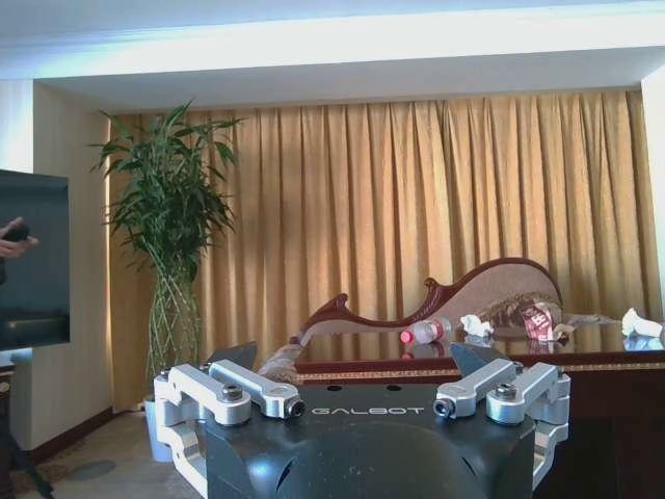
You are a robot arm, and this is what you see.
Operator: Compute the depth difference, the surface at [126, 257] minus the surface at [159, 278].
Robot: ~0.79 meters.
